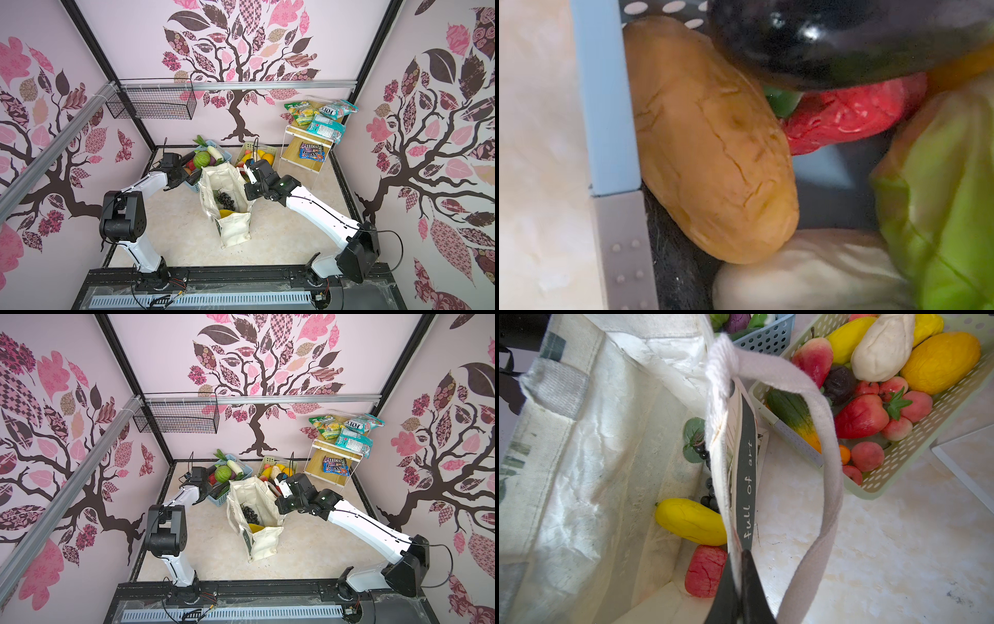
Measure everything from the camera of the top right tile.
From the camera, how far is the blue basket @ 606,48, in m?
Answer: About 0.073 m
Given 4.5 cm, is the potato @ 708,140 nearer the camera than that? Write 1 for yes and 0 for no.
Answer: 0
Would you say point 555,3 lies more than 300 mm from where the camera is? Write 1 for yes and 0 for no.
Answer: 0
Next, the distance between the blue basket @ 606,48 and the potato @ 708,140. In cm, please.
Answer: About 3.9 cm
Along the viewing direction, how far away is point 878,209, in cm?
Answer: About 14.9 cm
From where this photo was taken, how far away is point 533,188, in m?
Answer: About 0.136 m
